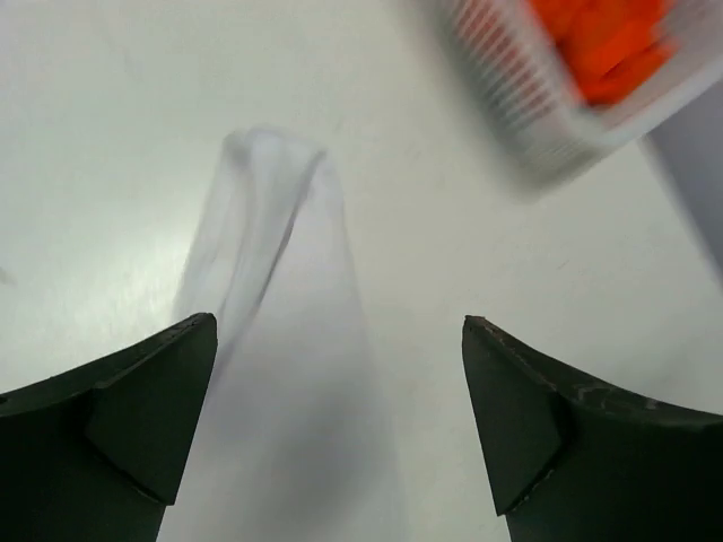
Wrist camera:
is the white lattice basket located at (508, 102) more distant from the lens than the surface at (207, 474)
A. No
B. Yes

B. Yes

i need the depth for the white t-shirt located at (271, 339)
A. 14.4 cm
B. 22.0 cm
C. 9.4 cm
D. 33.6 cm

D. 33.6 cm

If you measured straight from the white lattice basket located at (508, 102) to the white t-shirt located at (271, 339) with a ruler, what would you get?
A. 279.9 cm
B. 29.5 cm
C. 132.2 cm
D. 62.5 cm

B. 29.5 cm

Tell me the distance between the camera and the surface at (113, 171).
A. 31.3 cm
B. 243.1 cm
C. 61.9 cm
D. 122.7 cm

A. 31.3 cm

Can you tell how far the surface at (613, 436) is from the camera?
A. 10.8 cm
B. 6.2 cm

B. 6.2 cm

